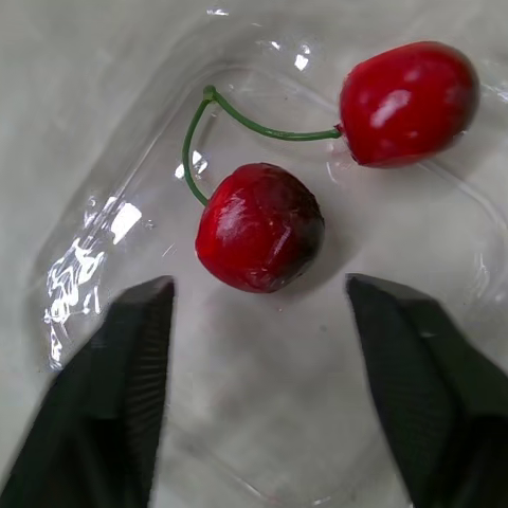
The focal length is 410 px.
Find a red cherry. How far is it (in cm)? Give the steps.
Location: (262, 224)
Endpoints: (226, 282), (296, 178)
Size in the image = √((296 − 226)² + (282 − 178)²) = 125 px
Actual size ≈ 3.2 cm
Distance from the camera = focal length × actual size ÷ size in the image = 410 × 3.2 ÷ 125 = 10.5 cm
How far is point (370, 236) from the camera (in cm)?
11.4
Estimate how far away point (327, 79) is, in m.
0.12
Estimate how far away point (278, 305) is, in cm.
11.7
